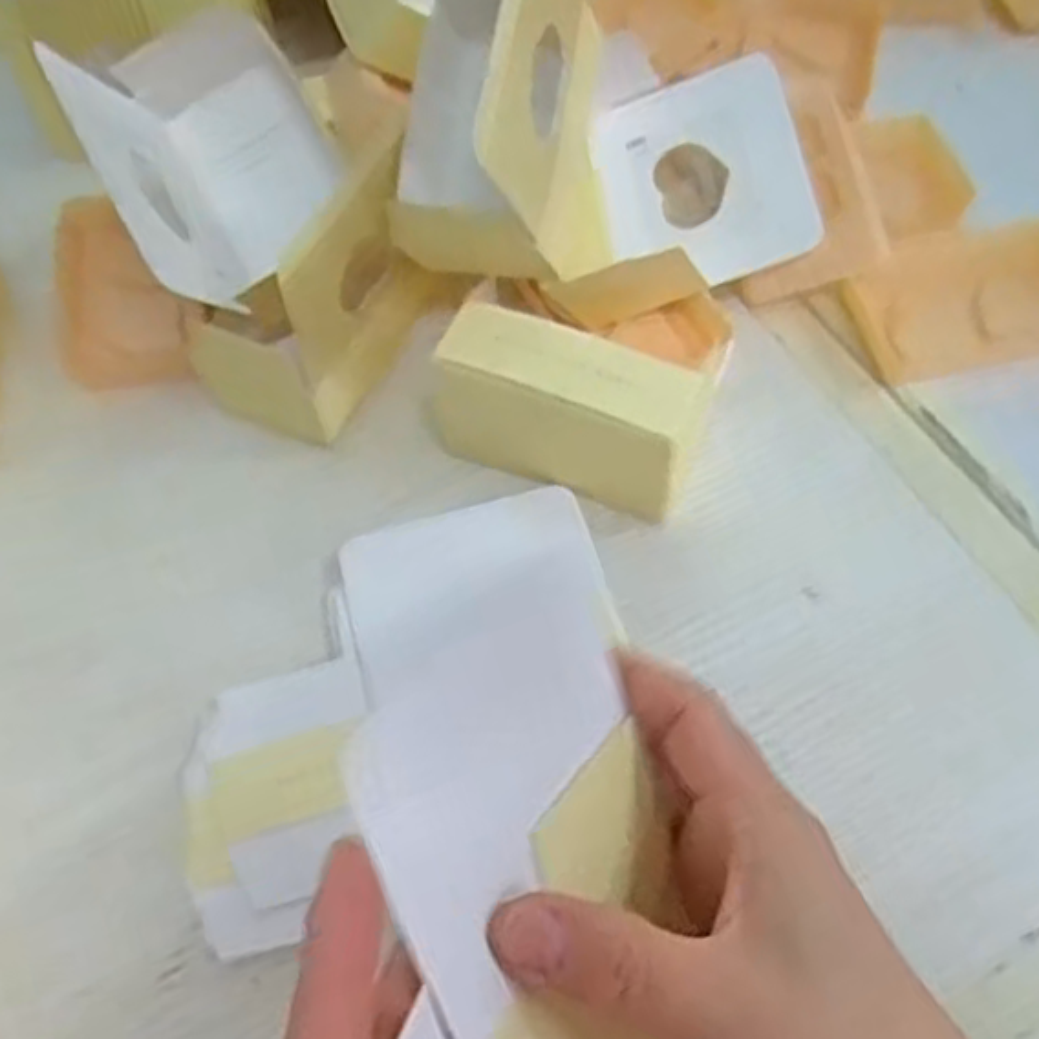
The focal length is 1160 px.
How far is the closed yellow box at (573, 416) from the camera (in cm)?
44.7
